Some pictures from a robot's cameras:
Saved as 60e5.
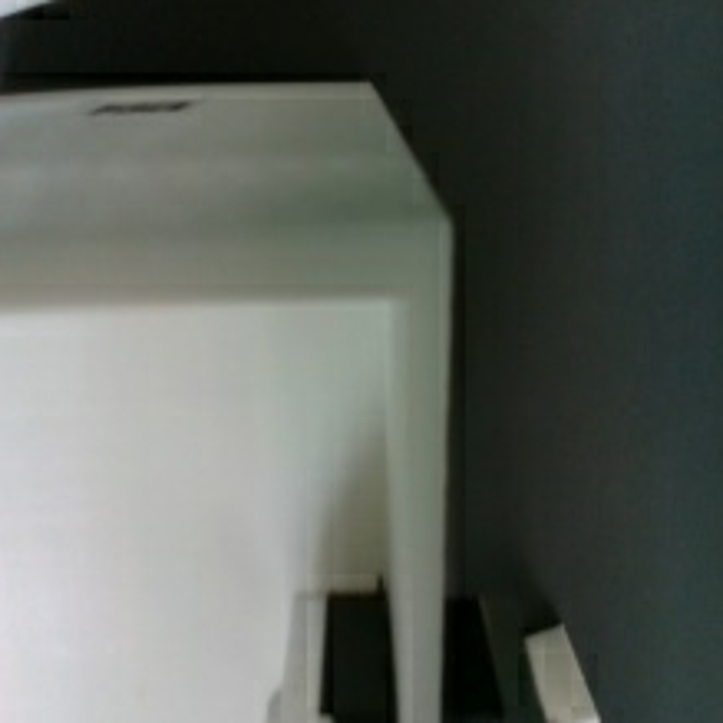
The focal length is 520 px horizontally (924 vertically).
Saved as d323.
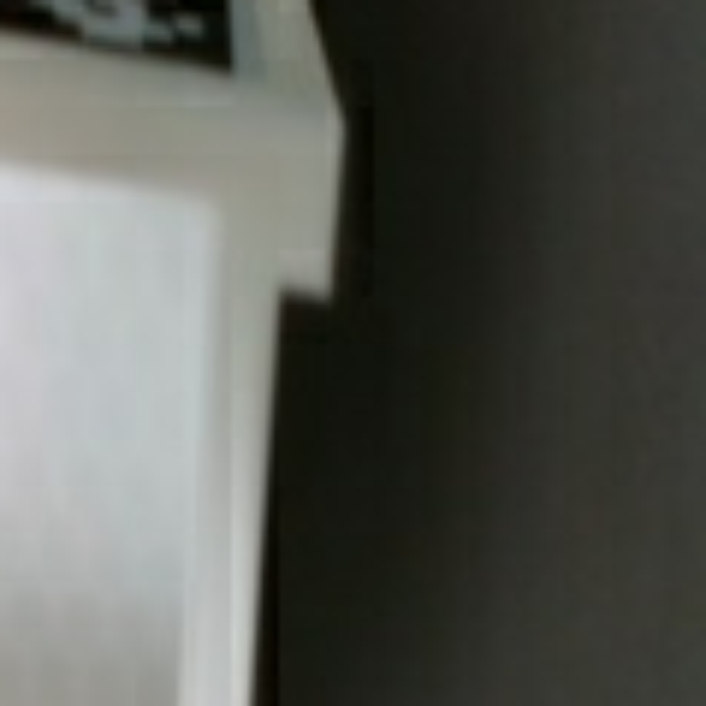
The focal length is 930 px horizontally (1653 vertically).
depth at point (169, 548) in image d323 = 12.1 cm
